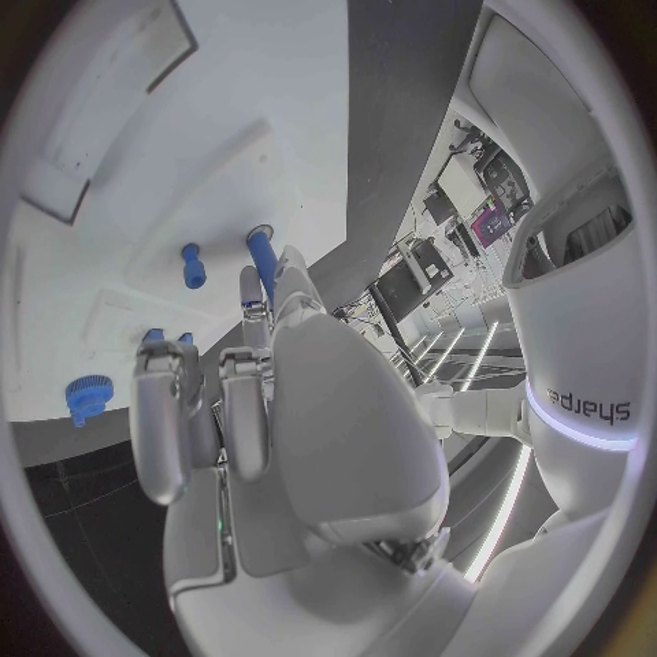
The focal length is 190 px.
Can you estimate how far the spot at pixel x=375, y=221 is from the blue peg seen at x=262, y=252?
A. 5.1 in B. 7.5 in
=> B
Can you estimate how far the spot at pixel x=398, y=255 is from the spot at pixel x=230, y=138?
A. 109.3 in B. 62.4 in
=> B
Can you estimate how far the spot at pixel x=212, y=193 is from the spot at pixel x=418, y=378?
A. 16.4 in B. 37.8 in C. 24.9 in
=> C
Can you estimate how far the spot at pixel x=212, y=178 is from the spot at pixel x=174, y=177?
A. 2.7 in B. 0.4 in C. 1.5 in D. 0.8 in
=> D
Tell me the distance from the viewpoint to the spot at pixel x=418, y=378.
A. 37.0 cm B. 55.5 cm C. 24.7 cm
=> B
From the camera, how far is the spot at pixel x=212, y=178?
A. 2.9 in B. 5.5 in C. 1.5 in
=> A
